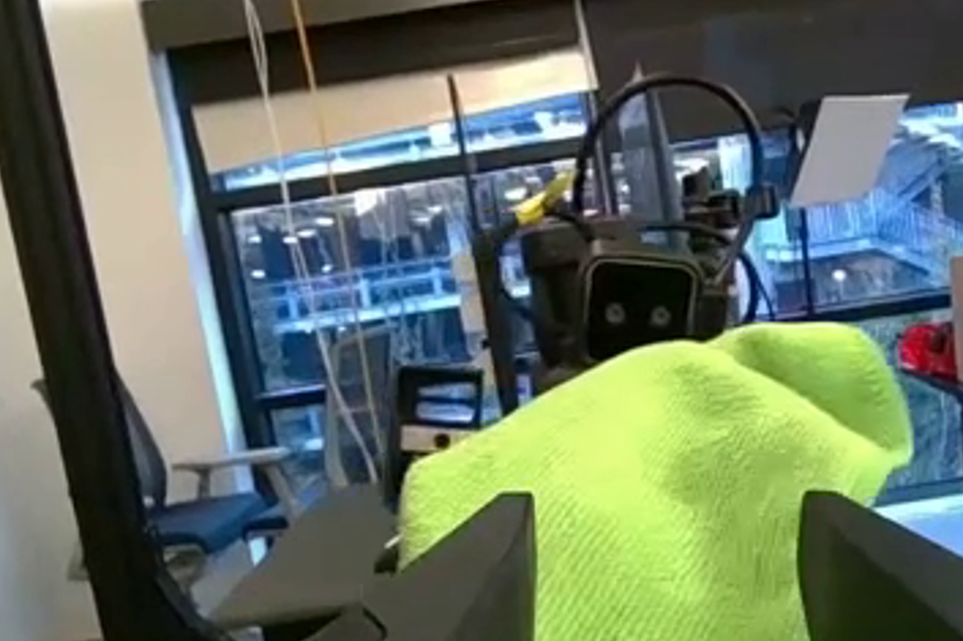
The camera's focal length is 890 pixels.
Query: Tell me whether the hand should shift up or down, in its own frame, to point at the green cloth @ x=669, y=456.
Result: down
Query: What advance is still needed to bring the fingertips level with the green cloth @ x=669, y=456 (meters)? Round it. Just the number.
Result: 0.09
